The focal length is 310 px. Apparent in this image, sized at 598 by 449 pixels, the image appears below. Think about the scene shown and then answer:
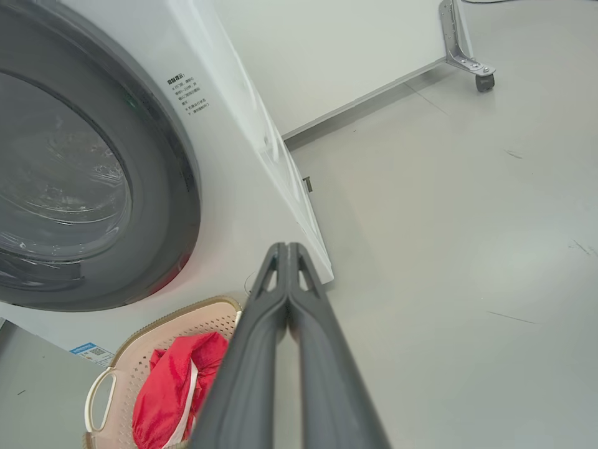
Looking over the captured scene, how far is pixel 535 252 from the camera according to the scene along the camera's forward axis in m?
0.507

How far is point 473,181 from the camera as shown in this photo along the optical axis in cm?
69.0

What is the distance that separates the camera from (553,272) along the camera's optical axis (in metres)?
0.471

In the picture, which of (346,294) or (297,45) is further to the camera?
(297,45)

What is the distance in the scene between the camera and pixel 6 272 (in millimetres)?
424

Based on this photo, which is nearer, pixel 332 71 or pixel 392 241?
pixel 392 241

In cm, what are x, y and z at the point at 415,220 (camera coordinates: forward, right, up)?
(67.3, 24.9, 0.8)

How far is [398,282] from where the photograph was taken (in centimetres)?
57.6

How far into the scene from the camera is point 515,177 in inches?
25.42

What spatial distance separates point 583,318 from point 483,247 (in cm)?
17.8

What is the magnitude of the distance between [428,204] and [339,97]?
47.5 cm

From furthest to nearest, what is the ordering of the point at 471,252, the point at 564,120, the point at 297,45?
1. the point at 297,45
2. the point at 564,120
3. the point at 471,252

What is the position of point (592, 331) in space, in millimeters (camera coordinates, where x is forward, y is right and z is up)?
(391, 377, -137)

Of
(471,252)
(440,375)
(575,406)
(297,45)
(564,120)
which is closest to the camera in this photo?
(575,406)

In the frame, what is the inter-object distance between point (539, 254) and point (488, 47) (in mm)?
816

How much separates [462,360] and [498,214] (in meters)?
0.304

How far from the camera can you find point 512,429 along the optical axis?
34.7cm

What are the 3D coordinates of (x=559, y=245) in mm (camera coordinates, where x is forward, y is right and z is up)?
(498, 413, -33)

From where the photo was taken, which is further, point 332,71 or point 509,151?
point 332,71

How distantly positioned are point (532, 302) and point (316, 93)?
30.69 inches

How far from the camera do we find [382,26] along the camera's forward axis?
2.854 feet

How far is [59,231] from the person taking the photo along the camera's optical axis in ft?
1.398

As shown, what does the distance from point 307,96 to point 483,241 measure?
65.5cm
